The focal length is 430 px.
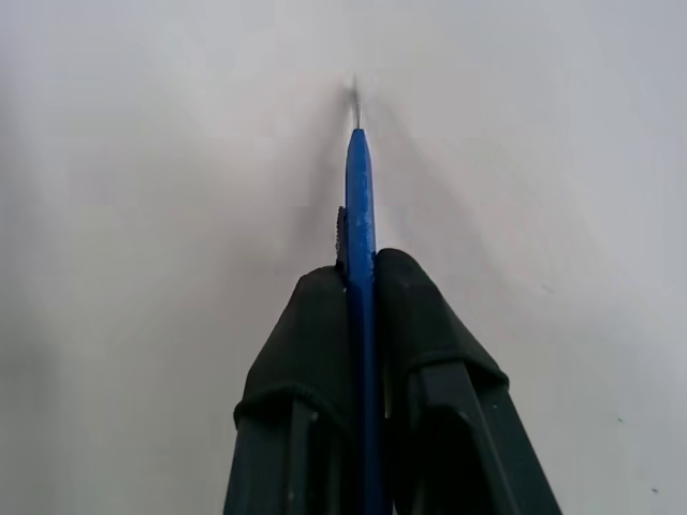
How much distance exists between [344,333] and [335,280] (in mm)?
14

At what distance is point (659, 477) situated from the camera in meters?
0.096

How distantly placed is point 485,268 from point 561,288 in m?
0.022

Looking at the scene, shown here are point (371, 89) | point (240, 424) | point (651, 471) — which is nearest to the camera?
point (240, 424)

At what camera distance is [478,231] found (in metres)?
0.125

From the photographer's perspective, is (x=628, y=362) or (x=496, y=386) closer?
(x=496, y=386)

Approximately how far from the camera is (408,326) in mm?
65

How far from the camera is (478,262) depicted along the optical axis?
0.121 meters

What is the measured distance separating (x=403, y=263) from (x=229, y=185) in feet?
0.237

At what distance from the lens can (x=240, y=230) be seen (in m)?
0.128

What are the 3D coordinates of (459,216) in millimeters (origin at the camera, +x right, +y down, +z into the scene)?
(38, -11, 127)

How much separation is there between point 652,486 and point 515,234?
7.0 centimetres

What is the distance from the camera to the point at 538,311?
11.4 centimetres

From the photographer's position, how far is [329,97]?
0.138 metres

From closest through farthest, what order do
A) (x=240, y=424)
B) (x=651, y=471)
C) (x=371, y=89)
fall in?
(x=240, y=424) < (x=651, y=471) < (x=371, y=89)

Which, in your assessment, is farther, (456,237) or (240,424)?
(456,237)

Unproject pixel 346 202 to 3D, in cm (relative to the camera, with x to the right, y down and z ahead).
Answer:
(0.3, -1.2, 9.7)

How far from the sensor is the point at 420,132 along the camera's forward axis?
0.445 feet

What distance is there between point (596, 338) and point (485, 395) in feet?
0.227

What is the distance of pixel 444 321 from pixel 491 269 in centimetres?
6.1

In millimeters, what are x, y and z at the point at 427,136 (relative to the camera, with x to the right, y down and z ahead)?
(30, -38, 135)

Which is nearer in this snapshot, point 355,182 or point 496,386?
point 496,386

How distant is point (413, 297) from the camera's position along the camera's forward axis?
0.231ft
